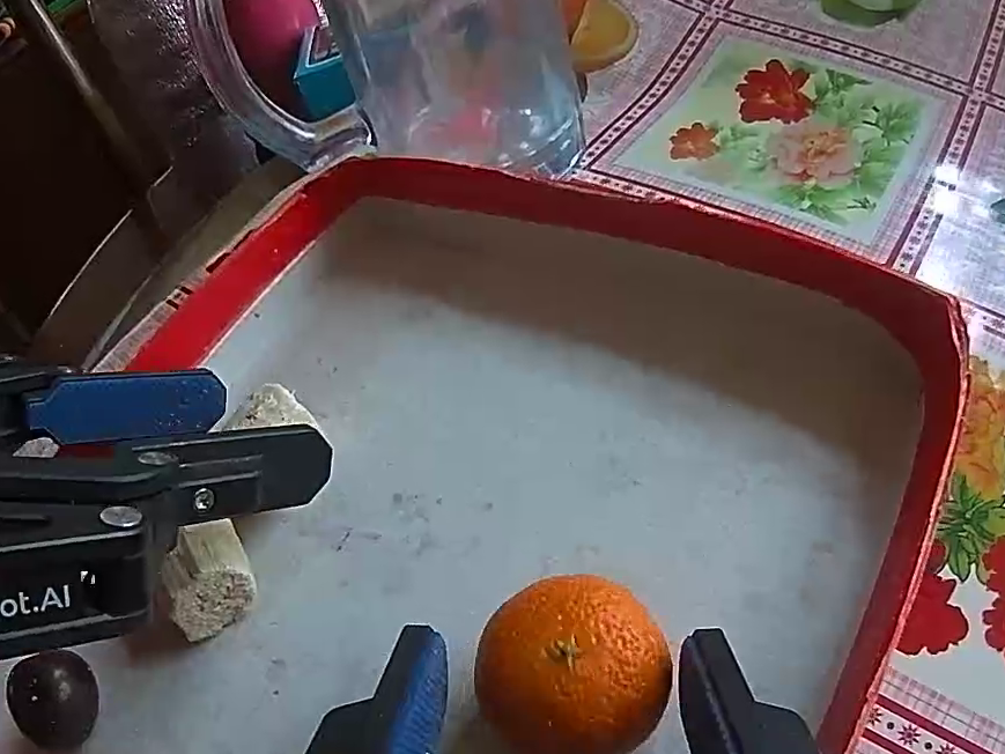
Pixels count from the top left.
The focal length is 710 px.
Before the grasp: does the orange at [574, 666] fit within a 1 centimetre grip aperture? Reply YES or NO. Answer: NO
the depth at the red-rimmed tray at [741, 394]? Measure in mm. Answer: Around 174 millimetres
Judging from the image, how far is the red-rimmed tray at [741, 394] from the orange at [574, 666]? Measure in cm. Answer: Around 8.9 centimetres
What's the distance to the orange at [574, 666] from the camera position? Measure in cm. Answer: Around 11.6 centimetres
